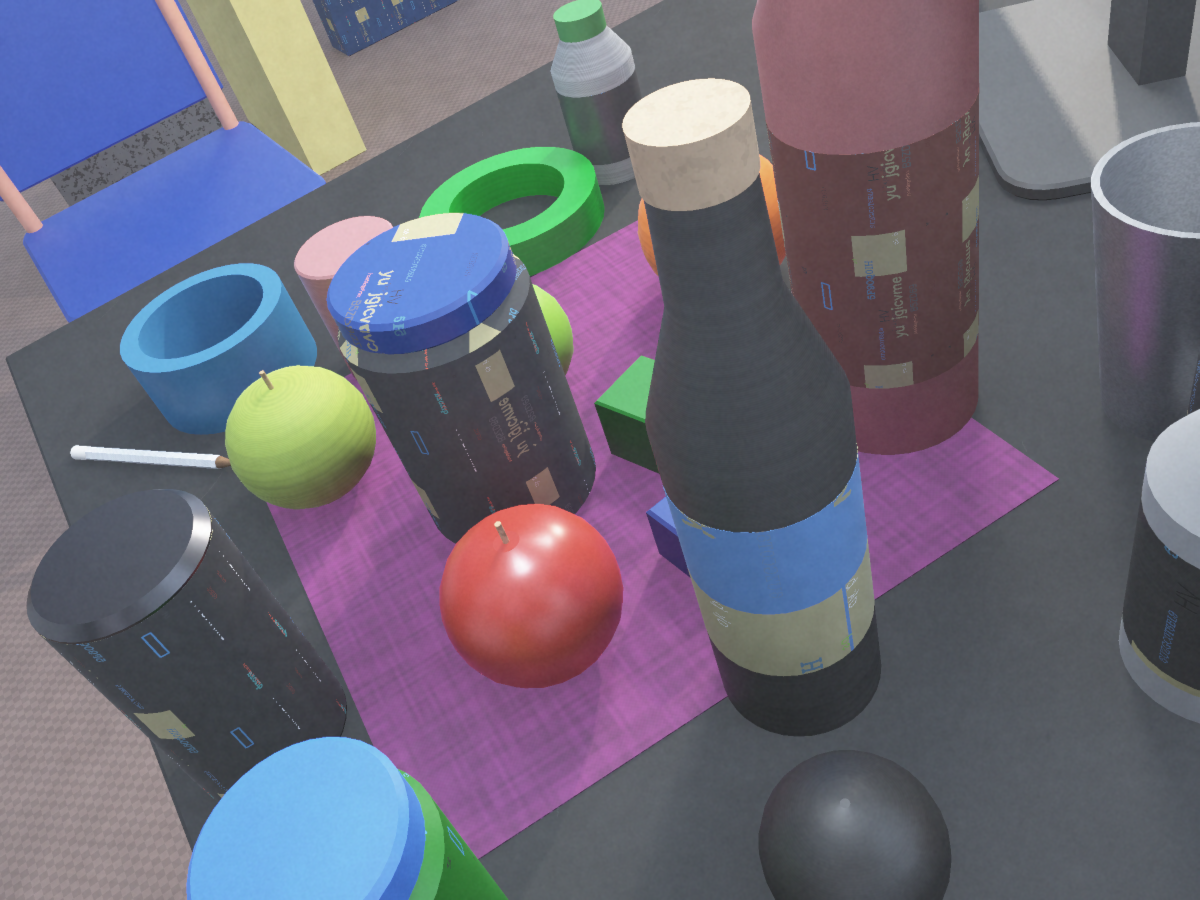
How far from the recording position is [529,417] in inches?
16.97

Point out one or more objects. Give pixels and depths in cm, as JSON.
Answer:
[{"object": "ball", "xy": [853, 832], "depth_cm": 29.4}, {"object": "bottle", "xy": [751, 426], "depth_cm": 27.8}]

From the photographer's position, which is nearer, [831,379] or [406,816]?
[406,816]

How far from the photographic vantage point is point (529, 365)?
42.1 centimetres

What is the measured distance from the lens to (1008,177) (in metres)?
0.569

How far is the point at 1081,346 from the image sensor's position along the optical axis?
0.481m

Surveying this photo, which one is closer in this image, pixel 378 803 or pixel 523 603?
pixel 378 803

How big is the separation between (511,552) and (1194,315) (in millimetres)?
260

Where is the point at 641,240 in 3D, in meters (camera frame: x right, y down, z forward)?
(0.022, -0.110, 0.549)

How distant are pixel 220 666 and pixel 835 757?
0.208 metres

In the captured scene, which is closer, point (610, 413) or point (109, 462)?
point (610, 413)

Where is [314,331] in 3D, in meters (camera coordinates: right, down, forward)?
(-0.177, -0.073, 0.650)

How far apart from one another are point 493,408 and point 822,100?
168 mm

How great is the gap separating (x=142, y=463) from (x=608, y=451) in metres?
0.278

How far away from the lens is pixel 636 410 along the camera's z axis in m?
0.469

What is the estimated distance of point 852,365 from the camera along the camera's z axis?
432mm

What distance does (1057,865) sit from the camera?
1.074ft

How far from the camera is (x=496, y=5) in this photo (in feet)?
10.747
